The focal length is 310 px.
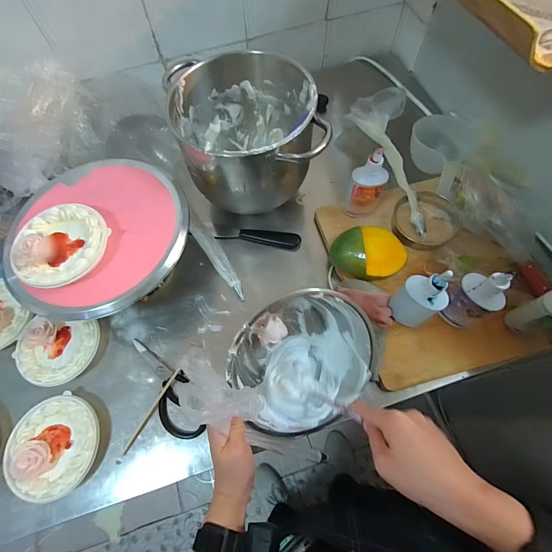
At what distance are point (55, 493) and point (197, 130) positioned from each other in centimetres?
61.8

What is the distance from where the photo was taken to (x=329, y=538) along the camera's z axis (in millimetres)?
362

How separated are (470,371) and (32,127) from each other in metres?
0.773

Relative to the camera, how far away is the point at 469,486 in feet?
0.890

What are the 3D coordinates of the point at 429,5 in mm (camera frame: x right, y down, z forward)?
(329, -584, 673)

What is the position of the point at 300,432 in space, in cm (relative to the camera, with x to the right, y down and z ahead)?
(3.3, 21.9, 43.8)

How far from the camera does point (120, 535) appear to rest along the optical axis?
103.6 cm

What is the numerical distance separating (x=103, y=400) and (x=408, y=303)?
510 millimetres

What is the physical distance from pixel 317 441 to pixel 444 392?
0.493 meters

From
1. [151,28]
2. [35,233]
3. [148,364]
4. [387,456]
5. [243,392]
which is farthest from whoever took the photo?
[151,28]

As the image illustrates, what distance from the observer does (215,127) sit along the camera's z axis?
605 millimetres

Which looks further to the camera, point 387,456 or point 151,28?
point 151,28

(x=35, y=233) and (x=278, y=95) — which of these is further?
(x=278, y=95)

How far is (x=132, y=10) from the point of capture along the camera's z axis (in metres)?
0.591

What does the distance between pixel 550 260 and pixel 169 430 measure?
0.730 m

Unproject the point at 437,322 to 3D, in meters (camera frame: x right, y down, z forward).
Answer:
(0.265, 0.076, 0.519)

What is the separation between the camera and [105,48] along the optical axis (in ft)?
2.064

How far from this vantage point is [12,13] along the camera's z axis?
0.533 m

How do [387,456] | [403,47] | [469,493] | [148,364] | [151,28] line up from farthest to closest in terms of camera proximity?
1. [403,47]
2. [151,28]
3. [148,364]
4. [387,456]
5. [469,493]

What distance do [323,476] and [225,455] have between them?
89.6cm

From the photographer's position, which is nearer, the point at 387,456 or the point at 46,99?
the point at 387,456

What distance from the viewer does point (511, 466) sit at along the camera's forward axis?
907 millimetres

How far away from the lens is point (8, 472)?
17.13 inches
